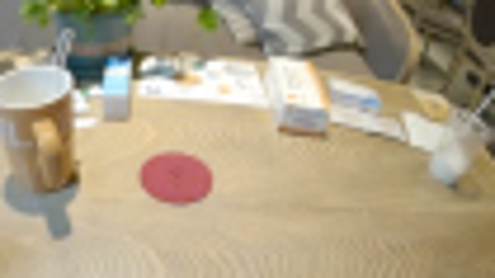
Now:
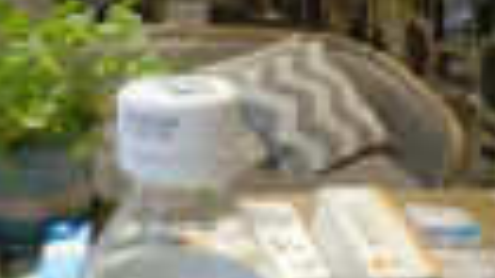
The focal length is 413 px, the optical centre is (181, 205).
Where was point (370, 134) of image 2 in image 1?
[343, 33]
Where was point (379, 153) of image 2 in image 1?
[350, 50]
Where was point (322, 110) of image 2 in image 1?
[305, 9]
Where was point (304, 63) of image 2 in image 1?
out of view
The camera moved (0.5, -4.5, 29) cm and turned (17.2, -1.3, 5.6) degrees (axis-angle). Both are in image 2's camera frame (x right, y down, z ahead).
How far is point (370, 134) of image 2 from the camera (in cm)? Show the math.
Same point in image 1: (343, 33)
Lens distortion: too large to triangulate
Depth ≈ 112.7 cm
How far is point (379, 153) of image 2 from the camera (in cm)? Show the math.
Same point in image 1: (350, 50)
Lens distortion: too large to triangulate
Depth ≈ 115.1 cm
